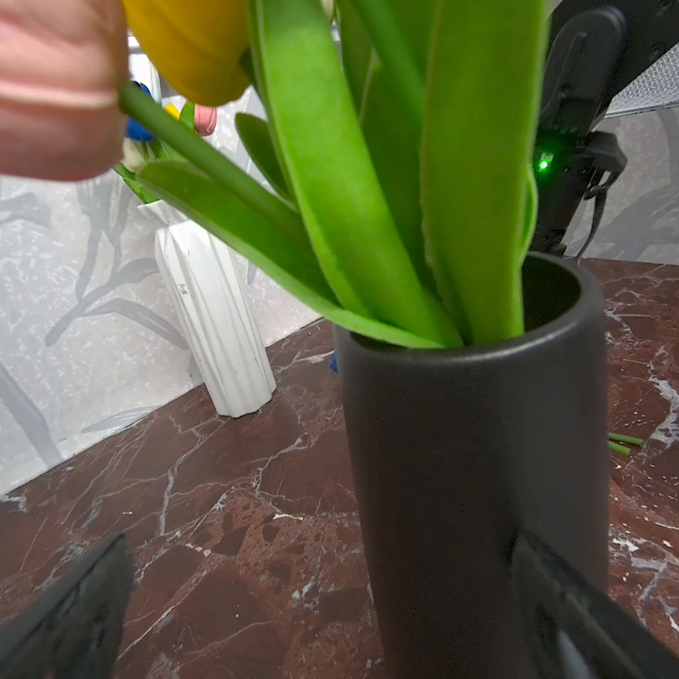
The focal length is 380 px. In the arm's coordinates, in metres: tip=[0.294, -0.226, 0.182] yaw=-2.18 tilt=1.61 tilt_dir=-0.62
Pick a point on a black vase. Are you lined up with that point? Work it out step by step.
Black vase: pixel (475, 470)
Going straight down, the gripper lands: below the picture
Gap right in the picture ≈ 0.040 m
Gap up in the picture ≈ 0.002 m
Picture right, in the arm's axes = (cos(yaw), sin(yaw)) = (cos(-2.18), sin(-2.18)) = (-0.572, -0.820)
Picture up, in the arm's axes = (-sin(yaw), cos(yaw)) = (0.820, -0.572)
Move = gap right × picture right + gap up × picture up = 0.040 × (-0.572, -0.820) + 0.002 × (0.820, -0.572) = (-0.021, -0.034) m
Target = tip + move = (0.294, -0.226) + (-0.021, -0.034) = (0.273, -0.260) m
Distance to move = √((-0.021)² + (-0.034)²) = 0.040 m
Lined up (within 0.02 m)? 0.040 ≥ 0.02, so no
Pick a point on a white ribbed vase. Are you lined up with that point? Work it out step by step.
White ribbed vase: pixel (213, 329)
Going straight down, the gripper lands: below the picture
Gap right in the picture ≈ -0.131 m
Gap up in the picture ≈ 0.318 m
Picture right, in the arm's axes = (cos(yaw), sin(yaw)) = (cos(-2.18), sin(-2.18)) = (-0.572, -0.820)
Picture up, in the arm's axes = (-sin(yaw), cos(yaw)) = (0.820, -0.572)
Move = gap right × picture right + gap up × picture up = -0.131 × (-0.572, -0.820) + 0.318 × (0.820, -0.572) = (0.336, -0.074) m
Target = tip + move = (0.294, -0.226) + (0.336, -0.074) = (0.630, -0.300) m
Distance to move = √(0.336² + (-0.074)²) = 0.344 m
Lined up (within 0.02 m)? 0.344 ≥ 0.02, so no
